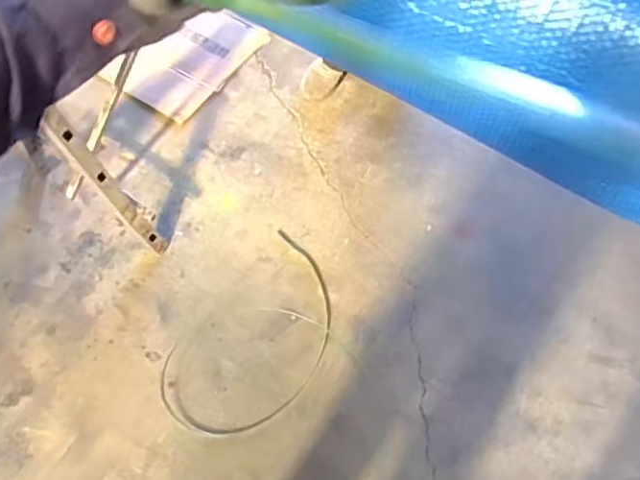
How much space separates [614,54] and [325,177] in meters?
0.945

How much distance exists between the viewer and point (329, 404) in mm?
1317

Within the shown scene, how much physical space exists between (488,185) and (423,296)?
33.0 centimetres

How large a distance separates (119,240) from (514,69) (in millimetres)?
1045

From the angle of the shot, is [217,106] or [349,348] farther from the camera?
[217,106]

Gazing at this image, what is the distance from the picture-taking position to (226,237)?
145.9cm

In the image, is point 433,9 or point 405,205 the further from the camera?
point 405,205

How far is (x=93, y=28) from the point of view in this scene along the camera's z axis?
0.341 m

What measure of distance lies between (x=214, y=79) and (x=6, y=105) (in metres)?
1.372

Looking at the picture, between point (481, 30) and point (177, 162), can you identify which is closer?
point (481, 30)

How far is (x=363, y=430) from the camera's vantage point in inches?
51.18

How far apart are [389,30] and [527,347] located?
2.940ft

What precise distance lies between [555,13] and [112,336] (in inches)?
43.57

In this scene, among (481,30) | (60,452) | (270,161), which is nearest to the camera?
(481,30)

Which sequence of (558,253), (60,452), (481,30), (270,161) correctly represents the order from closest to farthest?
(481,30) → (60,452) → (558,253) → (270,161)

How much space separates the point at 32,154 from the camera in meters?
1.364

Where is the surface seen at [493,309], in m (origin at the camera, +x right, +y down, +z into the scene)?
(0.409, 0.164, 1.393)

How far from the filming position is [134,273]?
1399mm

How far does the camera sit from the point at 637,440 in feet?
4.243

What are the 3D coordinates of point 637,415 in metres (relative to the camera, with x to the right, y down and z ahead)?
(0.702, 0.387, 1.312)

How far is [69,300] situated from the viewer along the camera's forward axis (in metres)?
1.363

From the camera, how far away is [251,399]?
1.308m

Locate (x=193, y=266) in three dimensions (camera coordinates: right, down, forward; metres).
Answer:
(-0.307, 0.064, 1.424)
